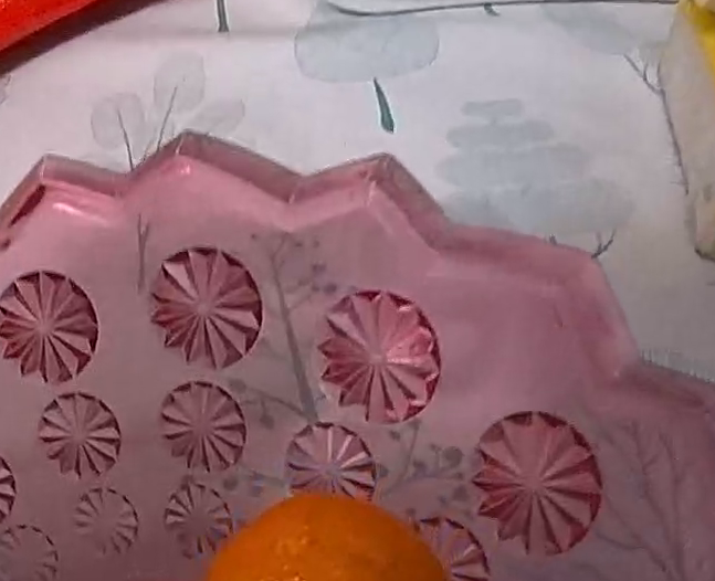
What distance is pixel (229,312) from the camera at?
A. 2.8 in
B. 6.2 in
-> B
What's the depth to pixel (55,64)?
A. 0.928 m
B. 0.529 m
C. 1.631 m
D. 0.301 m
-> D
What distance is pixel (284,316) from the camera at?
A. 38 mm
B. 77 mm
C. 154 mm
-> C
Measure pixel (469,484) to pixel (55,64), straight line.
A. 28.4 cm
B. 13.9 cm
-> A
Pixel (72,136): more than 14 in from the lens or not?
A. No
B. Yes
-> A
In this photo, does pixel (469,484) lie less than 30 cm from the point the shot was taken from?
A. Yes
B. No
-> A
